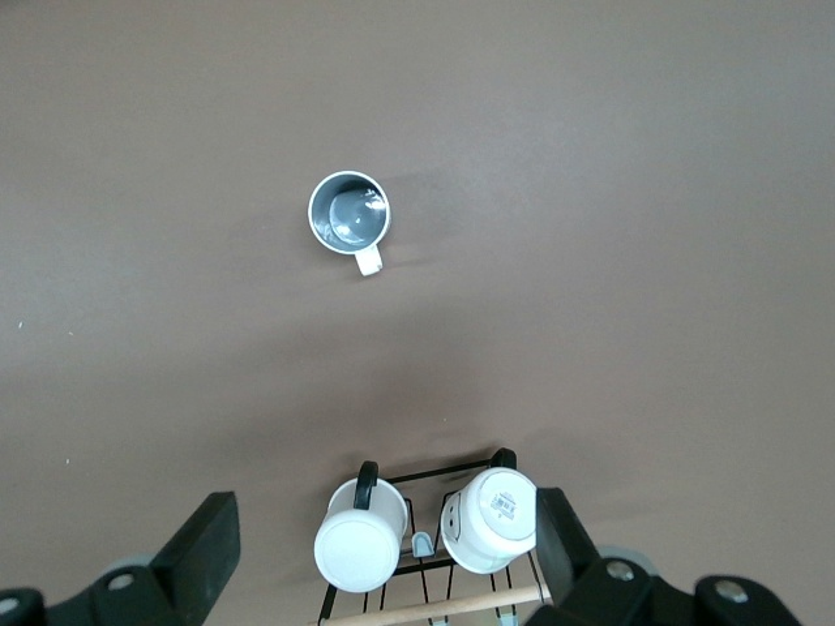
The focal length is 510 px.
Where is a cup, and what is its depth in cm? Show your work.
Pixel: (488, 521)
Endpoints: (466, 487), (520, 554)
Size in pixels = √((520 − 466)² + (554 − 487)²) = 86 px
Actual size ≈ 8.3 cm
Distance from the camera = focal length × actual size ÷ size in pixels = 510 × 8.3 ÷ 86 = 49.2 cm
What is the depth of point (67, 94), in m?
0.588
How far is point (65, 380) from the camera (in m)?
0.640
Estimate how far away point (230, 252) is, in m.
0.613
